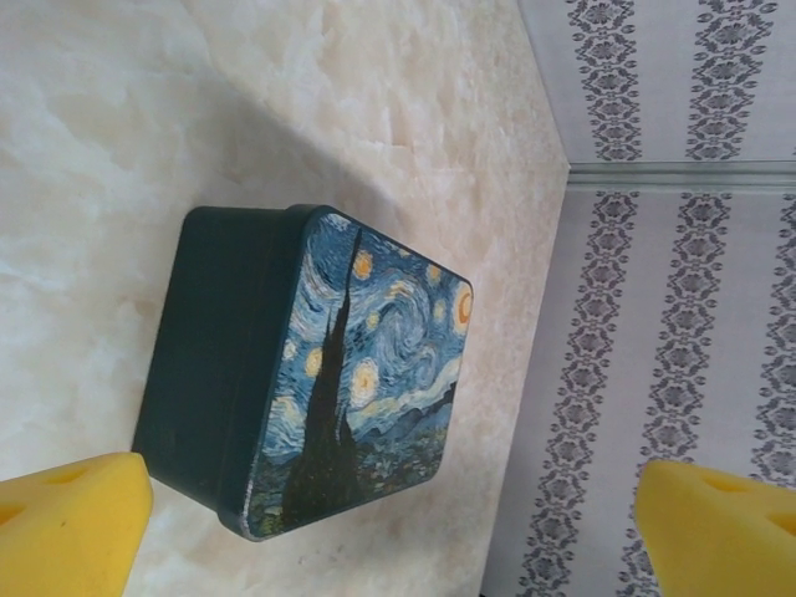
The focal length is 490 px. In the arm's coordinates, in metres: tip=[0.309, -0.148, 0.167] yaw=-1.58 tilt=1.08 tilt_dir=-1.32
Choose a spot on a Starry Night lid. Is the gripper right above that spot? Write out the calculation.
Starry Night lid: at (357, 413)
Spot straight below the gripper: (7, 351)
Error right in the picture ≈ 0.099 m
Error up in the picture ≈ -0.045 m
Picture right, in the arm's axes = (cos(yaw), sin(yaw)) = (cos(-1.58), sin(-1.58)) = (-0.009, -1.000)
Picture up, in the arm's axes = (-sin(yaw), cos(yaw)) = (1.000, -0.009)
Move = error right × picture right + error up × picture up = 0.099 × (-0.009, -1.000) + (-0.045) × (1.000, -0.009) = (-0.046, -0.099) m
Goal = tip + move = (0.309, -0.148) + (-0.046, -0.099) = (0.263, -0.247) m
Length of the move = √((-0.046)² + (-0.099)²) = 0.109 m
Lined up (within 0.02 m)? 0.109 ≥ 0.02, so no
